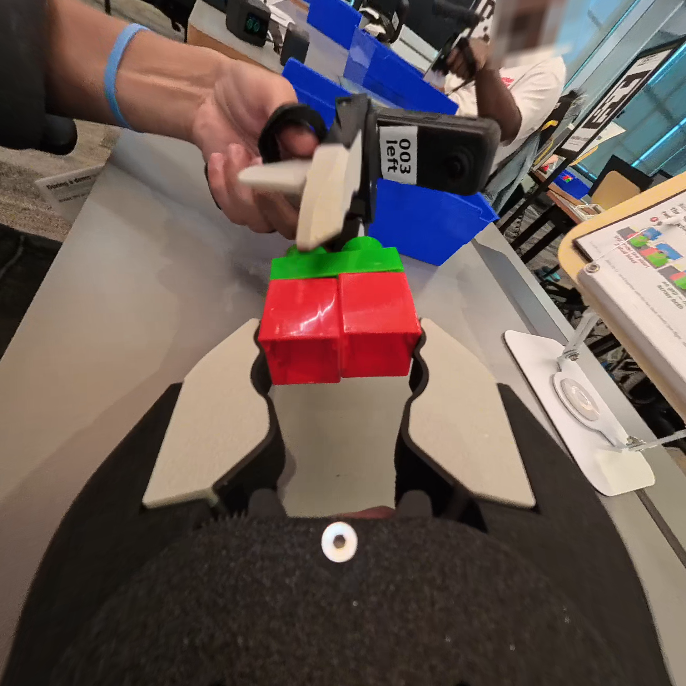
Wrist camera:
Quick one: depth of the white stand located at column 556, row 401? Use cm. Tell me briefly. 38.0 cm, roughly.
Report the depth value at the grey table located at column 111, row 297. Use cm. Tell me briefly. It's roughly 19.9 cm from the lens.
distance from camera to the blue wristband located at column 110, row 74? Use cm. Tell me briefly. I'd estimate 21.3 cm.
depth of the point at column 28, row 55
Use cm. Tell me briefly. Approximately 19.8 cm.
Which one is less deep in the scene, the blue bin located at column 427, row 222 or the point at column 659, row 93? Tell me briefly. The blue bin located at column 427, row 222 is closer.
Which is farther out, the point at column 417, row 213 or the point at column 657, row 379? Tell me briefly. The farther one is the point at column 417, row 213.
